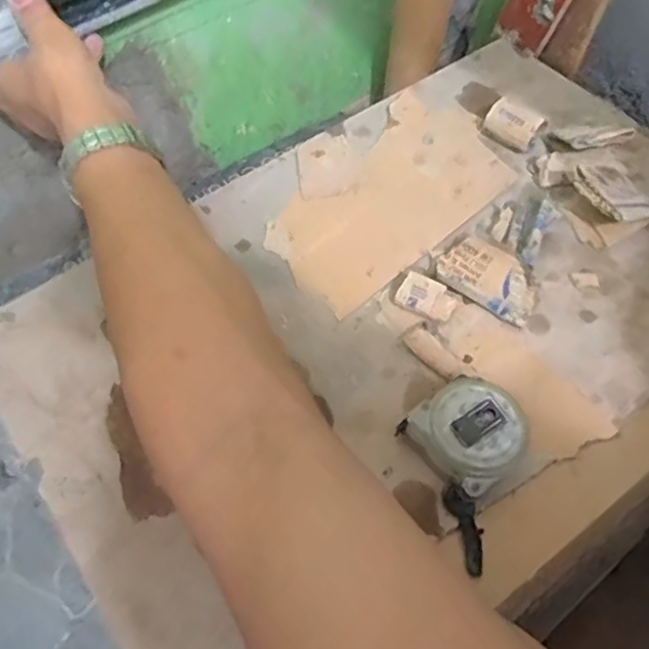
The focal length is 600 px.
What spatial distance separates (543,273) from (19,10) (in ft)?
1.415

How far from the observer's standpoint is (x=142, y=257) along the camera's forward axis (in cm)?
29.5

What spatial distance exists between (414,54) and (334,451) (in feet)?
1.688

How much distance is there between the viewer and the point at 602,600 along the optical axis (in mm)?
569

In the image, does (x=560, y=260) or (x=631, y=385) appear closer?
(x=631, y=385)

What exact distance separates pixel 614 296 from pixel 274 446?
32.0 centimetres

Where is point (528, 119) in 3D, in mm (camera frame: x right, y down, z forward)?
(175, -176, 516)

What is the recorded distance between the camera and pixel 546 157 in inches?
20.26

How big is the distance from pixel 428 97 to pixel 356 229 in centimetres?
17.8

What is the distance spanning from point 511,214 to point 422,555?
1.106ft

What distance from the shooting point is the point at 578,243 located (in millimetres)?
480

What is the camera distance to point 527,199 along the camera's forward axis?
0.505 metres

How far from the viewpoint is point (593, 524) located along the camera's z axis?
0.375 meters

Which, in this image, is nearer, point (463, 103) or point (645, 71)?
point (463, 103)

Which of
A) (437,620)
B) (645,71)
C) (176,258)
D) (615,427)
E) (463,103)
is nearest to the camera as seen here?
(437,620)

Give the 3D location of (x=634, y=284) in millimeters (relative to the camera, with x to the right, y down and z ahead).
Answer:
(236, -31, 459)

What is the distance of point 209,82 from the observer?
24.01 inches

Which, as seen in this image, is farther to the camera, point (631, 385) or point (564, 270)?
point (564, 270)

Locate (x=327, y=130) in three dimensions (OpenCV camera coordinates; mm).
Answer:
(2, -176, 547)

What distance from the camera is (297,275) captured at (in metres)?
0.464

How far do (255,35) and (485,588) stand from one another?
0.533 metres

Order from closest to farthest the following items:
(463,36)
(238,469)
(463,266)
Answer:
1. (238,469)
2. (463,266)
3. (463,36)

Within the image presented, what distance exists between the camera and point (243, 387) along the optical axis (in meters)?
0.272
